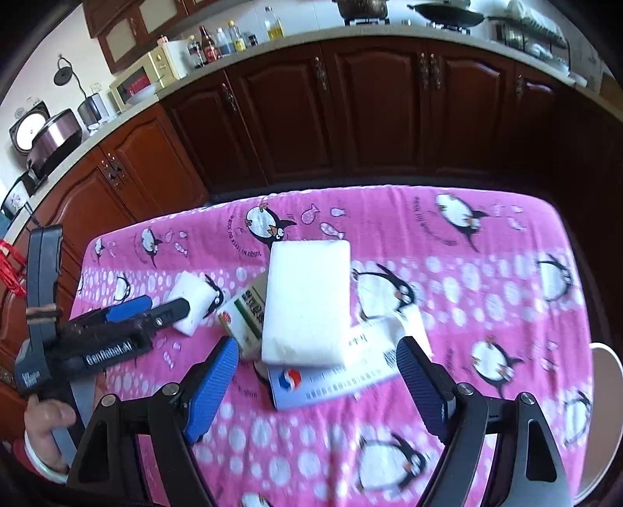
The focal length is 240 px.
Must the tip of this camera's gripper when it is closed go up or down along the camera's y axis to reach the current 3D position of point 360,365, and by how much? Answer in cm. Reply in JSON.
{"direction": "down", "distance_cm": 2.8}

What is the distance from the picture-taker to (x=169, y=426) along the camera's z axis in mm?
53

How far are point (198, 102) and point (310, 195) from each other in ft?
3.447

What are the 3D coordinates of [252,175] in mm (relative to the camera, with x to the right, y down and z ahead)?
(-320, -533, 1157)

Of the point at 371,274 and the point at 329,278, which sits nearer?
the point at 329,278

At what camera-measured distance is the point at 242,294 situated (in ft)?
0.666

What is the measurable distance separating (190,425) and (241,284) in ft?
0.648

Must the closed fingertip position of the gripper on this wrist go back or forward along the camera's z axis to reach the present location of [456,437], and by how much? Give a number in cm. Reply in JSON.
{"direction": "back", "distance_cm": 8.0}

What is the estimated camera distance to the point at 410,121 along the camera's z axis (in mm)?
797

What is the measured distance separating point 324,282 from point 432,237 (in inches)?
4.53

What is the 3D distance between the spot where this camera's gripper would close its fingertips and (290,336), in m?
0.030

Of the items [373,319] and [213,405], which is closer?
[213,405]

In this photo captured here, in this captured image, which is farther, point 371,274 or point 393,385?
point 371,274

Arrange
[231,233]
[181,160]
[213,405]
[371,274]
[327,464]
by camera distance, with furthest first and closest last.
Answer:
[181,160] > [231,233] > [371,274] > [327,464] > [213,405]

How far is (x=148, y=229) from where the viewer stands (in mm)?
289

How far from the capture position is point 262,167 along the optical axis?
3.657 feet

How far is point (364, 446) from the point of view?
0.144 meters

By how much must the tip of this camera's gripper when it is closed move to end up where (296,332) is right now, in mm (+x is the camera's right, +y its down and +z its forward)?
(-13, 0, 25)

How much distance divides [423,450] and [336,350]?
0.353ft

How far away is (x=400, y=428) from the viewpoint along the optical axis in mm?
146

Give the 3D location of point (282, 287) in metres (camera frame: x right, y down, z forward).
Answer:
(-0.022, 0.007, 0.166)

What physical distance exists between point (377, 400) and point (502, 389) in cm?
11.0

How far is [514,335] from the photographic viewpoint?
15.3 centimetres

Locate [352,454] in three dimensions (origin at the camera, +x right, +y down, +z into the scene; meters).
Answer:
(0.029, 0.132, 0.142)

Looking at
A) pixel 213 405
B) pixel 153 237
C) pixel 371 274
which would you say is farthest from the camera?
pixel 153 237

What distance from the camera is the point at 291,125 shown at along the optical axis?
0.904 metres

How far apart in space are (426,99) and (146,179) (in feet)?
4.073
